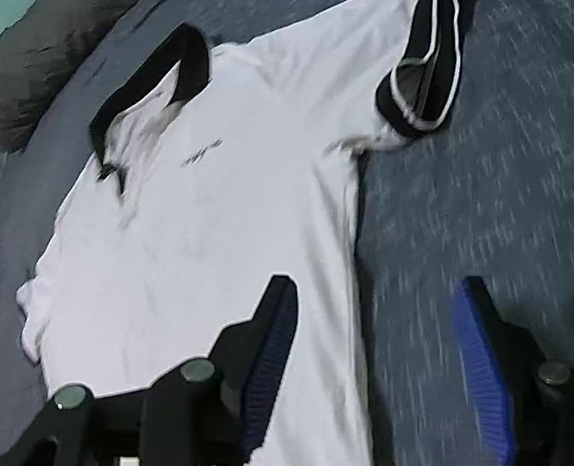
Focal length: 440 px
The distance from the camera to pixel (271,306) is 12 centimeters.
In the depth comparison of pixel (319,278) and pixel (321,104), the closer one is pixel (319,278).
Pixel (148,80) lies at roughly 57 centimeters from the camera.
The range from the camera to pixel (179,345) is 34 centimeters.
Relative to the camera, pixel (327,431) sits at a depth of 22 centimeters.
